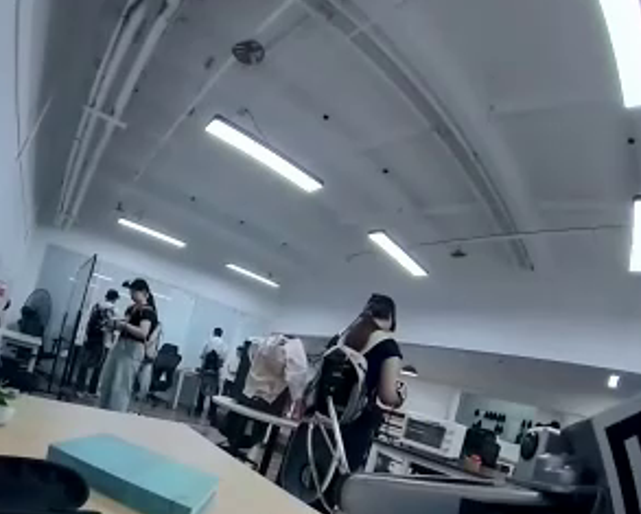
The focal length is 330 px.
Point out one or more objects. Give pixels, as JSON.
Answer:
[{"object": "black glasses case", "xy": [9, 495]}]

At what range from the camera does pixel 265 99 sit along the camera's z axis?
3565mm

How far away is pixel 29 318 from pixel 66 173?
7.274ft

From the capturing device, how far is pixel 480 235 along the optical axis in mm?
5101

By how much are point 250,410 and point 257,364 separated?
13.47 inches

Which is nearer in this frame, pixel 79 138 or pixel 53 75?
pixel 53 75

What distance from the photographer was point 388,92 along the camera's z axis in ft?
10.838

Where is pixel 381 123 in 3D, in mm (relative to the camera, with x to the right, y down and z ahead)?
(671, -1378, 3710)

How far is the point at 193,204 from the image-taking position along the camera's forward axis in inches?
223.12

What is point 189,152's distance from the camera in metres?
4.380

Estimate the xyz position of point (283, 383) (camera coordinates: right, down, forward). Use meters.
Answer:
(-0.227, 0.886, 2.256)

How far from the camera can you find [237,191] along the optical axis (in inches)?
203.50

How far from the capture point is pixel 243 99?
11.719ft

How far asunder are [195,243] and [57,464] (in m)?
5.699

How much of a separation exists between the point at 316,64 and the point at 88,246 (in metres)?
4.158

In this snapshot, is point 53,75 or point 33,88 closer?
point 33,88

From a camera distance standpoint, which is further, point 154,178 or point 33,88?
point 154,178

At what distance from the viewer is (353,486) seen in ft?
0.492
